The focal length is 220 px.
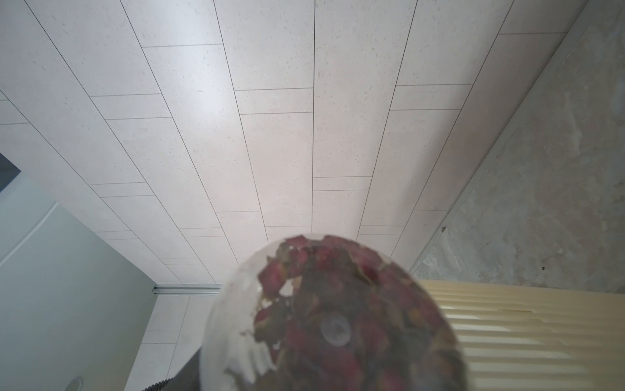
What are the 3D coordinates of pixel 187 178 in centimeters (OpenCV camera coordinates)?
(-25.1, -5.8, 47.6)

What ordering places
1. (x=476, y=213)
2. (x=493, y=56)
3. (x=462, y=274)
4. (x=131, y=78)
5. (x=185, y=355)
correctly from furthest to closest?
(x=185, y=355) > (x=462, y=274) > (x=476, y=213) > (x=131, y=78) > (x=493, y=56)

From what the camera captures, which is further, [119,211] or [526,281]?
[119,211]

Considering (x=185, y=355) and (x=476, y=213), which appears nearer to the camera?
(x=476, y=213)

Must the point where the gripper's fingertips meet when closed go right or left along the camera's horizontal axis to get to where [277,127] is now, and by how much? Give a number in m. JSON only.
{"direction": "left", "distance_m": 0.048}

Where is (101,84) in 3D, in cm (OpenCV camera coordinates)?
(-31.9, -18.2, 34.6)

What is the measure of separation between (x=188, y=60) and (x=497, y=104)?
1.628ft

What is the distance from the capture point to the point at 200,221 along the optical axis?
57.6 centimetres

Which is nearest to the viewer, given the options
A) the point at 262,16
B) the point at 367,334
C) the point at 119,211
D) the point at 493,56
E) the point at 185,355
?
the point at 367,334

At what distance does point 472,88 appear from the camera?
0.346 m

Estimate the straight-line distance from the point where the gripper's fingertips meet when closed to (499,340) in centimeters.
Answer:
11.2

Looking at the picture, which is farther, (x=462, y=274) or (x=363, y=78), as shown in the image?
(x=462, y=274)

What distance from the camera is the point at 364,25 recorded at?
29.5 cm

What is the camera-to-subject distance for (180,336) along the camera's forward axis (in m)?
0.754

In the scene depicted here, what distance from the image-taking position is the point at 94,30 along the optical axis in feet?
0.987

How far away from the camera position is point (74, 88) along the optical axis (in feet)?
1.147

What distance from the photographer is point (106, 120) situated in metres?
0.385

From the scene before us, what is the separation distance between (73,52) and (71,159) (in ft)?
0.716

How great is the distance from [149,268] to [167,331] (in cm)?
21.7

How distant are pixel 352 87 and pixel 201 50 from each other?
9.09 inches

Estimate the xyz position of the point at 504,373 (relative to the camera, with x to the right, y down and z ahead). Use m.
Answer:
(0.102, 0.077, 0.110)

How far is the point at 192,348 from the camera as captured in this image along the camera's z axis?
0.731m

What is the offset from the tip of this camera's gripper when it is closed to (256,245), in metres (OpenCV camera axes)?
(-0.141, 0.056, 0.557)

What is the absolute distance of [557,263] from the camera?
0.974 feet

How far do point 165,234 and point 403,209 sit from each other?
643 mm

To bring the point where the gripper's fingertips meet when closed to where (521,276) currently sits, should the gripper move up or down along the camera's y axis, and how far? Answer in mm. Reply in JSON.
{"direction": "down", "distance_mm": 52}

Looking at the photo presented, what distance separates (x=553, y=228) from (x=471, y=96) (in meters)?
0.214
